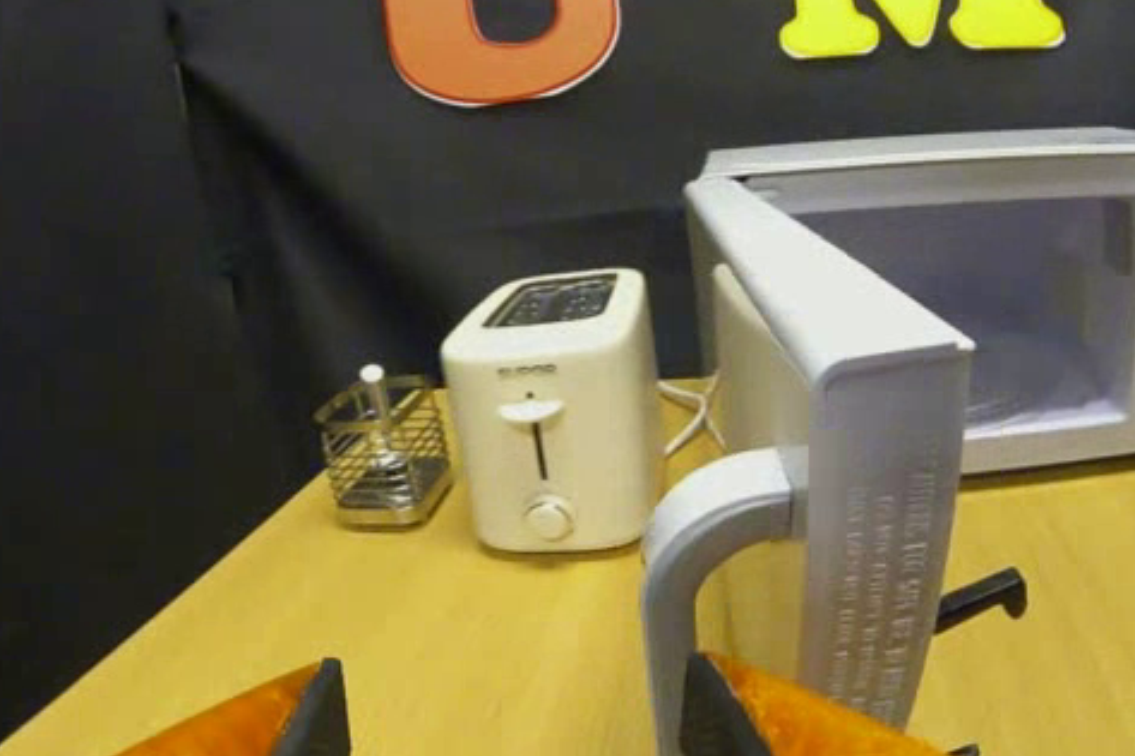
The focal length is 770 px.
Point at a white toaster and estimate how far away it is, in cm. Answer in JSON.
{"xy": [545, 349], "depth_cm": 45.8}
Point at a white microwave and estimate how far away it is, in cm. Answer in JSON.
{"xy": [1088, 241], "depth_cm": 48.0}
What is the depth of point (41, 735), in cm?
33.3
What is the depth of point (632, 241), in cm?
85.4
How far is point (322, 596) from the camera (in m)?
0.48
